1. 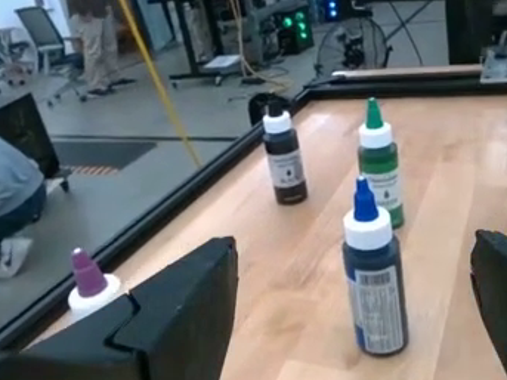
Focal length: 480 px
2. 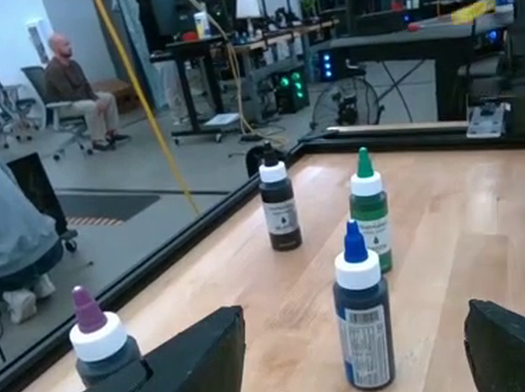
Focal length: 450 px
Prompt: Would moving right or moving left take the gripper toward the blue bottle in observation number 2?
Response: right

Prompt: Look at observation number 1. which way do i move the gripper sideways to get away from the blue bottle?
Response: left

